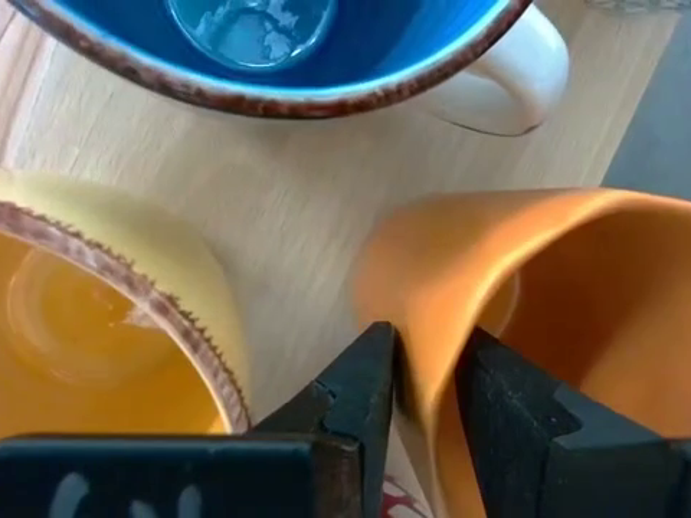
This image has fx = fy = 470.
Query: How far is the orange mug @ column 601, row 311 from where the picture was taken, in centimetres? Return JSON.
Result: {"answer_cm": 13}
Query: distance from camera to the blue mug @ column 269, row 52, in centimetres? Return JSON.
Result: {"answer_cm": 16}
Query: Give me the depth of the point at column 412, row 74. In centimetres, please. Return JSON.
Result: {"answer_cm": 6}
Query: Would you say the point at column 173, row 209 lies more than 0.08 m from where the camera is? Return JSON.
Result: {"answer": true}
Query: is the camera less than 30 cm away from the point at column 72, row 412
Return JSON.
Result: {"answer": true}
